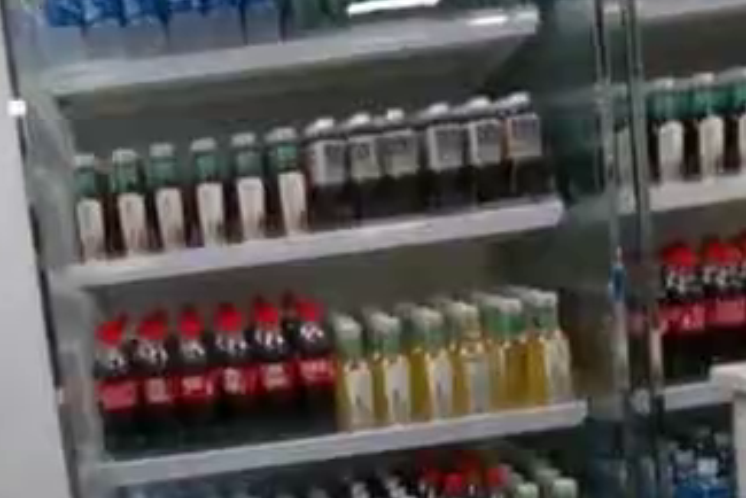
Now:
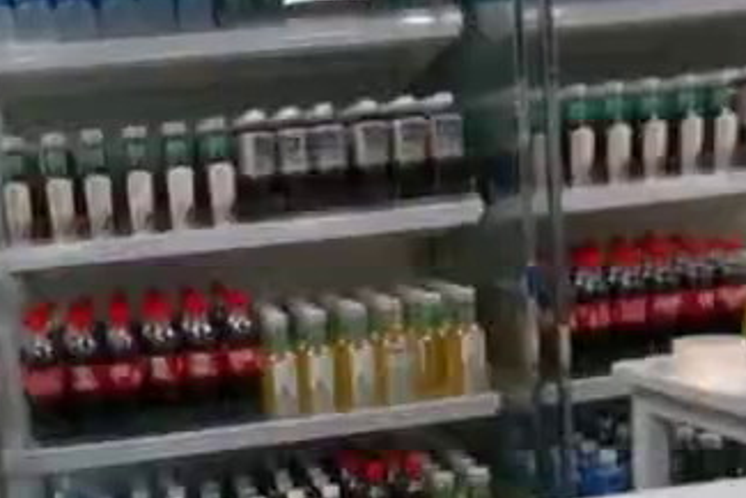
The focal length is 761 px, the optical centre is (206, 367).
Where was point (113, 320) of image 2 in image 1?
[185, 332]
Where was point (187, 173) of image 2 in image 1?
[257, 184]
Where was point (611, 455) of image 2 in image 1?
[711, 465]
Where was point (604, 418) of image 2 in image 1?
[702, 427]
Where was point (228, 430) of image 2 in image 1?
[302, 442]
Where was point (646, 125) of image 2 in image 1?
[741, 116]
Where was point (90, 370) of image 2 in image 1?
[163, 383]
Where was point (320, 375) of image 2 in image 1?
[395, 385]
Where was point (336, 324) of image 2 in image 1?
[411, 333]
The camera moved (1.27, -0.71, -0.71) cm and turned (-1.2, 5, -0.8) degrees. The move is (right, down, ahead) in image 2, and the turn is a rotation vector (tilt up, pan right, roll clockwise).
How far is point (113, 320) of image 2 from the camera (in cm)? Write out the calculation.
In image 1: (185, 332)
Lens distortion: small
Corrected for the turn = (185, 332) rotated by (1.2, -5, 0.8) degrees = (119, 315)
Shift in x = 119 - 113 = 6 px, too small to triangulate
Depth by eye ≈ 140.2 cm
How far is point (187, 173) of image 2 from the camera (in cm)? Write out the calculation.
In image 1: (257, 184)
Lens distortion: small
Corrected for the turn = (257, 184) rotated by (1.2, -5, 0.8) degrees = (193, 168)
Shift in x = 193 - 187 = 6 px, too small to triangulate
Depth by eye ≈ 136.2 cm
